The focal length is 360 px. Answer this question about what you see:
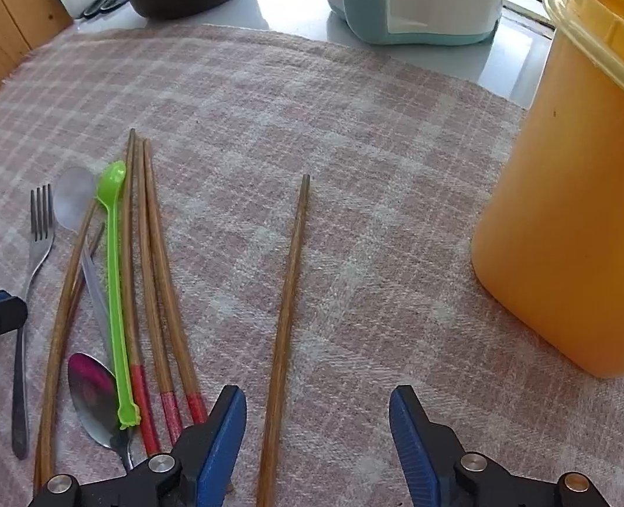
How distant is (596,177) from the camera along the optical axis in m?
0.072

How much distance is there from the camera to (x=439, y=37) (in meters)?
0.253

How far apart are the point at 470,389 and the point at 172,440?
140mm

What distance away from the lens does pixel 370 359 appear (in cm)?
15.5

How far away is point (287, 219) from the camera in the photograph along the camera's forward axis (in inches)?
7.51

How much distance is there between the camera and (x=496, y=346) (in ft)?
0.502

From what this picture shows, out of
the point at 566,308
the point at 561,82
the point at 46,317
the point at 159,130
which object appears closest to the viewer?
the point at 561,82

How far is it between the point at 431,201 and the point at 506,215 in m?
0.063

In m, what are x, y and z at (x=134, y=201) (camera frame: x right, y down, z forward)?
(-0.111, -0.036, 0.205)

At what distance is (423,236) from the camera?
0.595 feet

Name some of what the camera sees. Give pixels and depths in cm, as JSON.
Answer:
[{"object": "lone chopstick", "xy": [284, 322], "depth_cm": 16.0}, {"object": "yellow tub", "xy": [618, 204], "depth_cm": 7.0}]

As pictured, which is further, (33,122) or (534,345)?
(33,122)

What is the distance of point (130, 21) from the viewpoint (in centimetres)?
35.1

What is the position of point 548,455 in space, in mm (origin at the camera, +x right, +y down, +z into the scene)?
(116, 93, 126)

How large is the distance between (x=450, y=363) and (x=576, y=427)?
8.2cm

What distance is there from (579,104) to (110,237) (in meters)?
0.222

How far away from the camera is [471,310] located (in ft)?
0.532

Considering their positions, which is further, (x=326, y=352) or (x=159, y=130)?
(x=159, y=130)
